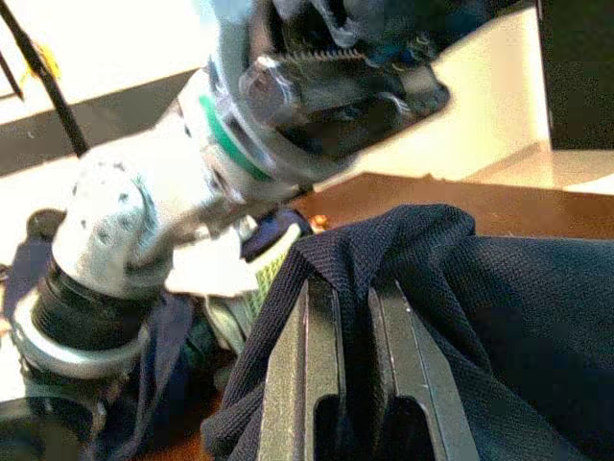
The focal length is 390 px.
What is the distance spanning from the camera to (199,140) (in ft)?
0.531

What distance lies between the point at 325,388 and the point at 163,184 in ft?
0.460

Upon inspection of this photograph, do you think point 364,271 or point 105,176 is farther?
point 105,176

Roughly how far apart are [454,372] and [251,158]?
95mm

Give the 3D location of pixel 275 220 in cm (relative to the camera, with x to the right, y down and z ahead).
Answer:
(-4.5, -0.6, 54.4)

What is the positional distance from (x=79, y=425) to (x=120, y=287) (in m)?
0.101

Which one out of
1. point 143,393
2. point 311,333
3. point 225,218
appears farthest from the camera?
point 143,393

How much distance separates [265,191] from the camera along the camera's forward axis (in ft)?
0.510

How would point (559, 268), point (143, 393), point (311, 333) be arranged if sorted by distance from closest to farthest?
point (311, 333), point (559, 268), point (143, 393)

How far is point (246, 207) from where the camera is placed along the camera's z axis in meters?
0.169

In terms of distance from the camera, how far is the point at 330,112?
102 mm

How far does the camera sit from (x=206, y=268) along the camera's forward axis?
41.3 cm

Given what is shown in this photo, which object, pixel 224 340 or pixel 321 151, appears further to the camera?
pixel 224 340

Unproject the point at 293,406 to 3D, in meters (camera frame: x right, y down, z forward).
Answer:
(-0.002, 0.030, 0.064)

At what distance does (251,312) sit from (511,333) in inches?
12.36

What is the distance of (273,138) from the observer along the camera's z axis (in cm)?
12.8

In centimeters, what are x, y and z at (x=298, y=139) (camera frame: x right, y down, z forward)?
(-0.3, -2.7, 12.5)

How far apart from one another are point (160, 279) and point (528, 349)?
0.602 feet

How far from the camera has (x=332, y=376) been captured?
68mm

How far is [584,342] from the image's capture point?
99 mm

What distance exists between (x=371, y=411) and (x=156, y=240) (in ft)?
0.492

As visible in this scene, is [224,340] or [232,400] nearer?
[232,400]

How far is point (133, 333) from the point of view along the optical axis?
0.759 feet
